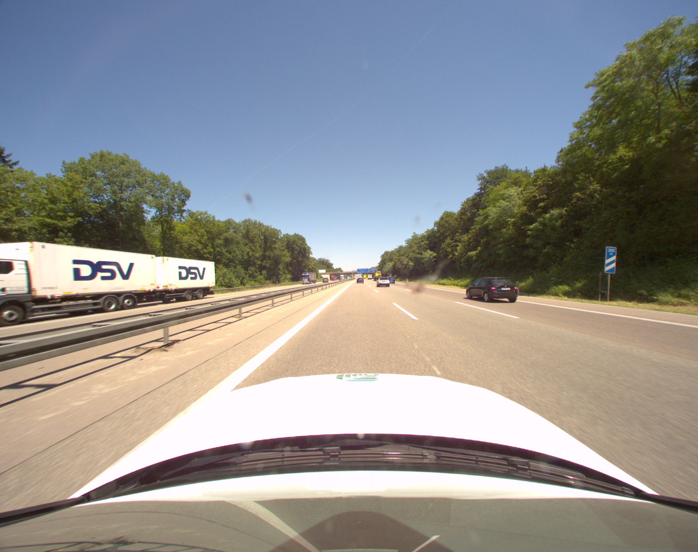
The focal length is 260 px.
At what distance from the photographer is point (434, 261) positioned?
7087cm

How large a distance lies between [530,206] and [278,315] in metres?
28.1

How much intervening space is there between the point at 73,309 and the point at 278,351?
16932mm

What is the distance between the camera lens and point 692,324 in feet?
25.4

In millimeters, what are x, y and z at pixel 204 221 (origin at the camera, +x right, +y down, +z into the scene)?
(-42094, -14596, 73632)

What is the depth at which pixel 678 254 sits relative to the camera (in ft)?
49.5

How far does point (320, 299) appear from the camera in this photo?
61.5 feet

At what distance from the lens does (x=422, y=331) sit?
24.0ft

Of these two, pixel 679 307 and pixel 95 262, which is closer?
pixel 679 307

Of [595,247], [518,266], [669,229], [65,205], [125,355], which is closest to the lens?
[125,355]

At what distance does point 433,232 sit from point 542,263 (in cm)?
4543

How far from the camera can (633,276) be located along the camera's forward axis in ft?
52.9

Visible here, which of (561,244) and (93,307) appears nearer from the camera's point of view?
(93,307)

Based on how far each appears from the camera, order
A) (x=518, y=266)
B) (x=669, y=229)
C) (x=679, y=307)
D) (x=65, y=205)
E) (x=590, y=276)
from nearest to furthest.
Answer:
1. (x=679, y=307)
2. (x=669, y=229)
3. (x=590, y=276)
4. (x=518, y=266)
5. (x=65, y=205)

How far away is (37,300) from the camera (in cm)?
1307

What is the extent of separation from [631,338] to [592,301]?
10.4 meters

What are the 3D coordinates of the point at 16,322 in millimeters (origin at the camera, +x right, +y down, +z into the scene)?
(-17679, 2498, 13681)

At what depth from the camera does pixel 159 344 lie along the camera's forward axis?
618cm

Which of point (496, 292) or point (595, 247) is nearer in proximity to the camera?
point (496, 292)

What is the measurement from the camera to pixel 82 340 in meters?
4.06

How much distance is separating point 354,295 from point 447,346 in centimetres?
1673

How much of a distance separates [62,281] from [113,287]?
9.85ft

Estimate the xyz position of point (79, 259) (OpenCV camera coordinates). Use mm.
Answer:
(-15958, -859, 15180)
